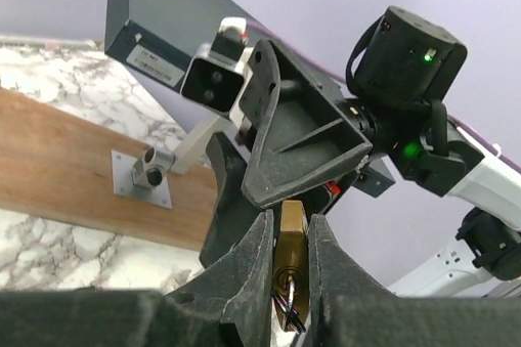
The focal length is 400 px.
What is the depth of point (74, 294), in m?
0.03
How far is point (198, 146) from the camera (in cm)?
64.4
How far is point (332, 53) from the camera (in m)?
0.82
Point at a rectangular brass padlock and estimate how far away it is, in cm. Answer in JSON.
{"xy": [291, 264], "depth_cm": 12.5}
